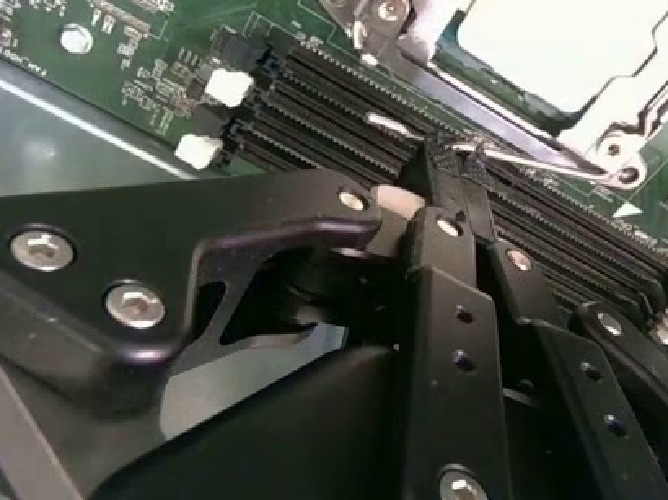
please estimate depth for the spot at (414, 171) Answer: About 151 millimeters.
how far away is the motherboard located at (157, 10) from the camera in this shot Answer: About 164 millimeters.
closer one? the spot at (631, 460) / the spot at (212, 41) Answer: The spot at (631, 460).
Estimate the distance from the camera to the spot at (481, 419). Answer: About 74 millimeters.
